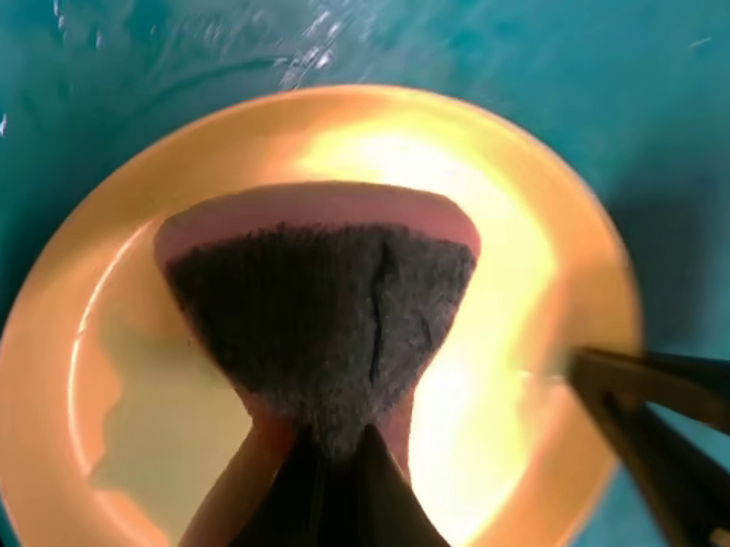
In this picture, how far from the camera is the plate seen at (517, 228), in centimetres? Return JSON. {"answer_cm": 16.0}
depth from camera for pixel (362, 441)
[centimetres] Return JSON. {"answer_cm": 8.1}
Which is more close to camera, pixel (587, 499) or pixel (172, 34)? Return JSON. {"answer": "pixel (172, 34)"}
Can you tell how far pixel (700, 98) is from the camera, in centimetres? Return JSON. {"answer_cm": 16.8}
Work out how far pixel (332, 114) is from the camera's viewpoint. [centimetres] Return JSON. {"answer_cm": 13.3}
dist pixel (362, 409) to the plate seen at (517, 228), in centimetres? Return JSON. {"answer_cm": 10.0}
Is the separation between pixel (548, 31) and the camera under 30 centimetres? Return JSON. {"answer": true}
